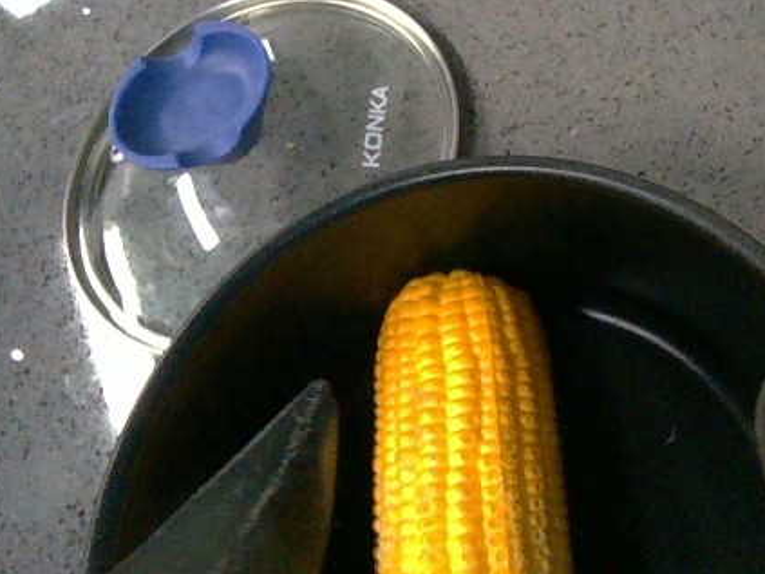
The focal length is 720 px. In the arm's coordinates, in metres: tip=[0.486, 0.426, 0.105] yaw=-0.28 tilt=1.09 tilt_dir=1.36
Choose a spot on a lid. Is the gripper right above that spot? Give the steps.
Lid: at (221, 138)
Where the gripper would land: (559, 517)
Offset right in the picture ~ -0.101 m
Offset up in the picture ~ 0.112 m
Picture right, in the arm's axes = (cos(yaw), sin(yaw)) = (cos(-0.28), sin(-0.28)) = (0.961, -0.276)
Picture up, in the arm's axes = (-sin(yaw), cos(yaw)) = (0.276, 0.961)
Move = offset right * picture right + offset up * picture up = -0.101 * (0.961, -0.276) + 0.112 * (0.276, 0.961) = (-0.066, 0.136) m
Target = tip + move = (0.486, 0.426) + (-0.066, 0.136) = (0.420, 0.562) m
Distance to move = sqrt((-0.066)**2 + 0.136**2) = 0.151 m
Lined up (within 0.02 m)? 0.151 >= 0.02, so no
